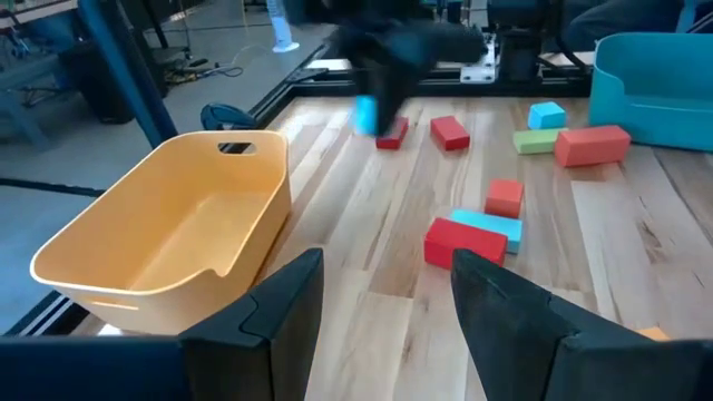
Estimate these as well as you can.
Judging by the photo, is the blue block at (548, 115) more to the left or more to the right than the yellow bin at (154, 257)?
right
The gripper's maximum opening is 5 centimeters. Is the orange-red block at (595, 145) narrow enough to go between the fingers? Return a boolean.
True
what's the camera-frame offset from the orange-red block at (595, 145) to the blue block at (548, 115) (left/right, up/down, forward/back)? (in cm)
left 2.0 / up 4.4 / forward 5.5
In the frame, is the yellow bin at (154, 257) to the right or to the left of the light green block at (533, 140)?
left
